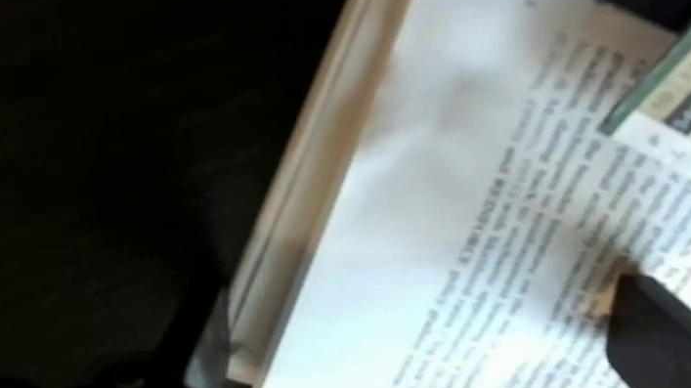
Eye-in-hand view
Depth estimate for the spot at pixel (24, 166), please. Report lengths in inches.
about 5.3 in

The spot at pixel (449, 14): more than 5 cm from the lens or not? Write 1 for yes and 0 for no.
1

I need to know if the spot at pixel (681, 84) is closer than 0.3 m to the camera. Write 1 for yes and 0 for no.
1

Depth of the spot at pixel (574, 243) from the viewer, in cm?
about 15.4 cm

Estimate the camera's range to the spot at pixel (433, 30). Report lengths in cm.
about 12.9 cm

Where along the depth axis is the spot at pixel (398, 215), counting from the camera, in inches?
about 5.7 in

